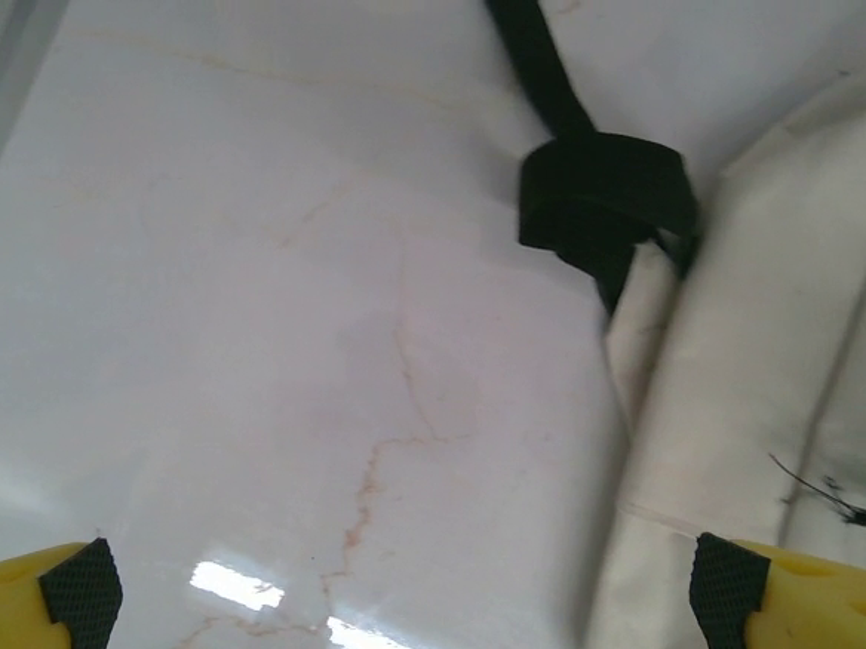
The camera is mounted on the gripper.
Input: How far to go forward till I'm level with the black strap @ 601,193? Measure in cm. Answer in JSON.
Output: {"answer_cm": 12.5}
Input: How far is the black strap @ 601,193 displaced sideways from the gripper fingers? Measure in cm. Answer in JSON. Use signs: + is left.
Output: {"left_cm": -6.6}
